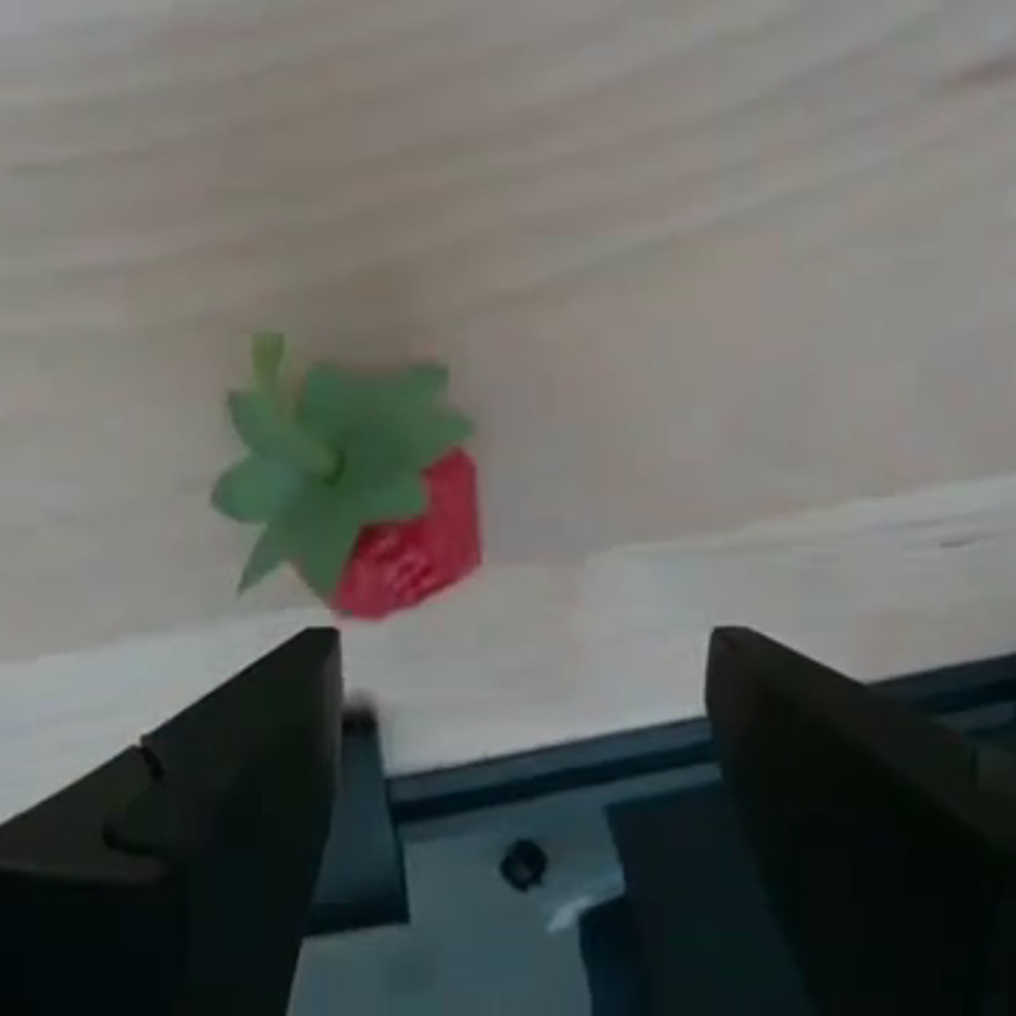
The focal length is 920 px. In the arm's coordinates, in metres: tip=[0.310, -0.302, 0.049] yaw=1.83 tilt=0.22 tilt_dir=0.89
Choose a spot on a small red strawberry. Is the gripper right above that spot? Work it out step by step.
Small red strawberry: pixel (351, 481)
Spot straight below the gripper: (492, 543)
Error right in the picture: about -0.020 m
Error up in the picture: about 0.013 m
Picture right, in the arm's axes = (cos(yaw), sin(yaw)) = (cos(1.83), sin(1.83)) = (-0.256, 0.967)
Picture up, in the arm's axes = (-sin(yaw), cos(yaw)) = (-0.967, -0.256)
Move = error right * picture right + error up * picture up = -0.020 * (-0.256, 0.967) + 0.013 * (-0.967, -0.256) = (-0.007, -0.023) m
Target = tip + move = (0.310, -0.302) + (-0.007, -0.023) = (0.303, -0.325) m
Distance to move = sqrt((-0.007)^2 + (-0.023)^2) = 0.024 m
Lined up (within 0.02 m)? 0.024 >= 0.02, so no
